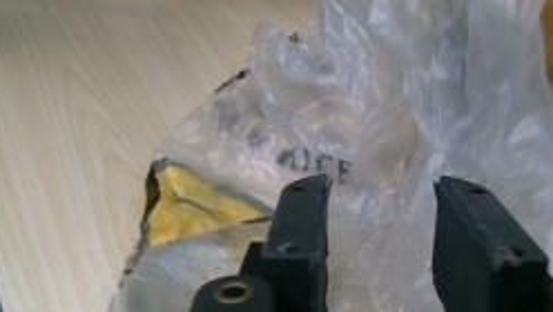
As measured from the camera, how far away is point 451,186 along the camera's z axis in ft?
0.313

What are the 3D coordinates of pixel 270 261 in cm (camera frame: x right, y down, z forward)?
(-0.1, 1.6, 7.3)

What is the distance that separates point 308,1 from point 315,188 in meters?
0.290

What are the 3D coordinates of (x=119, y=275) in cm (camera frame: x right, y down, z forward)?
(-7.2, 5.6, 23.3)

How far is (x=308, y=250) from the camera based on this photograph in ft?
0.242

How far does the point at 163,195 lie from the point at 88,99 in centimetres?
10.5

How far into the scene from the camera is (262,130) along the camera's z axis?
0.894ft

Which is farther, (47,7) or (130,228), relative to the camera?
(47,7)

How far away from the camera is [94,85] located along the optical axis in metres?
0.318

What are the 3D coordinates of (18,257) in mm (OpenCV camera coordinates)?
(-122, 49, 244)

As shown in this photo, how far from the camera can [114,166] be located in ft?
0.905

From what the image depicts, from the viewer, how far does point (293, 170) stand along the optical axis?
10.20 inches

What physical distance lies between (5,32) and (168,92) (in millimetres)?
136

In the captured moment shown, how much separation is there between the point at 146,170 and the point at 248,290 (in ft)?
0.699

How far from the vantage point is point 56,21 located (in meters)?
0.364

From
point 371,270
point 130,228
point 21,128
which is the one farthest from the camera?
point 21,128

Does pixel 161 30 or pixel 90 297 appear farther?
pixel 161 30

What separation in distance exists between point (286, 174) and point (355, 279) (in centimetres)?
7.0

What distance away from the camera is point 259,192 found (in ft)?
0.832

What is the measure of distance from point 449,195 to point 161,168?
0.185 meters

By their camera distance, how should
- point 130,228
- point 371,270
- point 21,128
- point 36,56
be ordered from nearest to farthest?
point 371,270, point 130,228, point 21,128, point 36,56

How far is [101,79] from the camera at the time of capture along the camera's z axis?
0.321 m

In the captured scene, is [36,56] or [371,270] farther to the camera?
[36,56]
